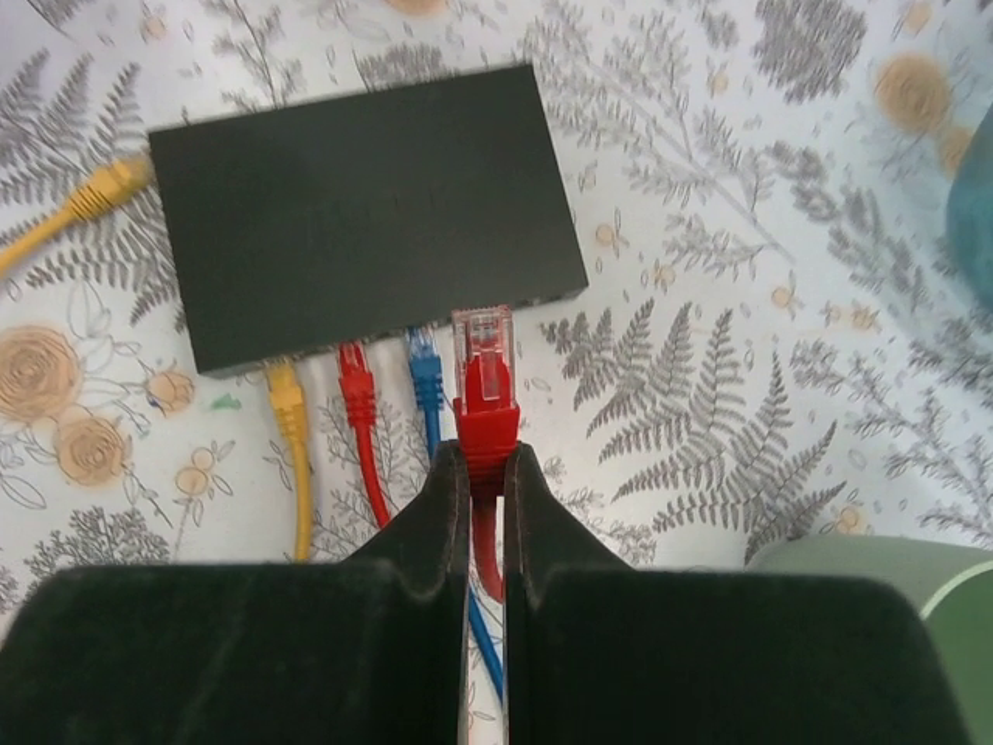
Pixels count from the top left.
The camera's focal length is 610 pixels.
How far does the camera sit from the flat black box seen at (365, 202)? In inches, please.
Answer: Maybe 9.6 inches.
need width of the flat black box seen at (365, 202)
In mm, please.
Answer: Roughly 100 millimeters.
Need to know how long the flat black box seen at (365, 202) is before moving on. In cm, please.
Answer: around 15.6 centimeters
